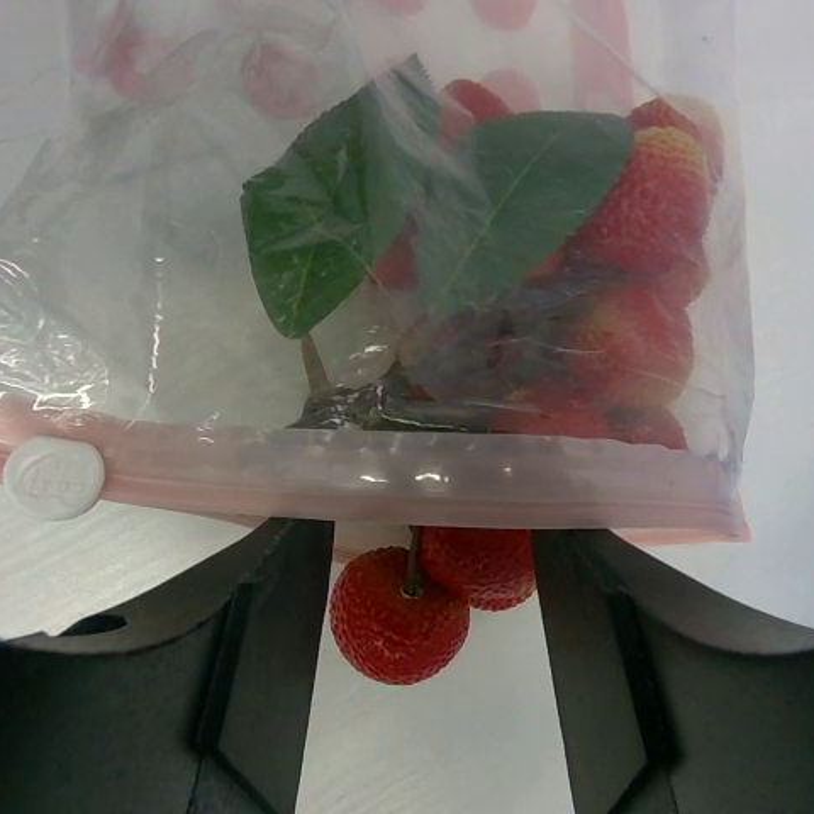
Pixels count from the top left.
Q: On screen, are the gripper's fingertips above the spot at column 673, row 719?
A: Yes.
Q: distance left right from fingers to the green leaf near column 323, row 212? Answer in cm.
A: Around 2.4cm left.
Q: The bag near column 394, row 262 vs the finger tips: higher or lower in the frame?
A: The bag near column 394, row 262 is higher in the frame.
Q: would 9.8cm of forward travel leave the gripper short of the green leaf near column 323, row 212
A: no
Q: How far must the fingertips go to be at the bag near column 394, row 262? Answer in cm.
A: My estimate: 5.4cm.
